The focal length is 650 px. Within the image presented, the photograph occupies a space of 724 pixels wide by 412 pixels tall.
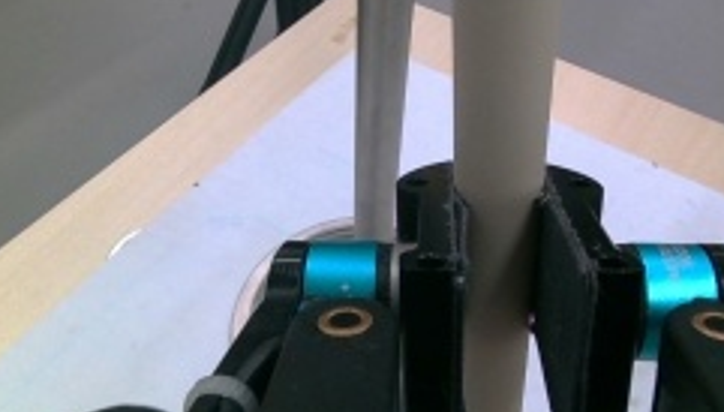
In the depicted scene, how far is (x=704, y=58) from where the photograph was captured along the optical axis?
5.424ft

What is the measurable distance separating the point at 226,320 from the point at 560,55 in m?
1.466

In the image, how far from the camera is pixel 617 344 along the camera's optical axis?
74mm

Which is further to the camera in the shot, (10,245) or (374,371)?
(10,245)

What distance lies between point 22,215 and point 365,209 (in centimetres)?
111.2

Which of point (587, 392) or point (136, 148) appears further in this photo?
point (136, 148)

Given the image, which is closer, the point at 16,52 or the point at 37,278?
the point at 37,278

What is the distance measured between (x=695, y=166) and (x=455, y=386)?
47.4cm

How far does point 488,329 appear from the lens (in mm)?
99

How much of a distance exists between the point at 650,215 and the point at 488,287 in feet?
1.226

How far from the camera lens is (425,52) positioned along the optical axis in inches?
22.27

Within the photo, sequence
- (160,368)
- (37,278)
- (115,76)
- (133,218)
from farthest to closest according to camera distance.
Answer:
(115,76) > (133,218) > (37,278) > (160,368)

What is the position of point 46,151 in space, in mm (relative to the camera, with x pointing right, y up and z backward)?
(-605, 105, -1323)

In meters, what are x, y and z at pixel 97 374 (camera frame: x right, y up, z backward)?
(-0.134, -0.086, -0.351)

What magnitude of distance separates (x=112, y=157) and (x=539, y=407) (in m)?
1.148

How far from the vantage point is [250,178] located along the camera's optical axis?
0.441m

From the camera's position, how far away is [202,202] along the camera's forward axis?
0.427 meters

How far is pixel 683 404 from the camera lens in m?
0.063

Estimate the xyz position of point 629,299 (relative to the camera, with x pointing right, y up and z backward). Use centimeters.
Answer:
(3.1, -1.1, -7.2)

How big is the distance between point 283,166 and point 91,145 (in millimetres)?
1014

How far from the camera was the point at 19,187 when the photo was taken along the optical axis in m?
1.262

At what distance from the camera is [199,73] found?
1.490m

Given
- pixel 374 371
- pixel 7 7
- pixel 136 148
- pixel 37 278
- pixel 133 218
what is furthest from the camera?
pixel 7 7
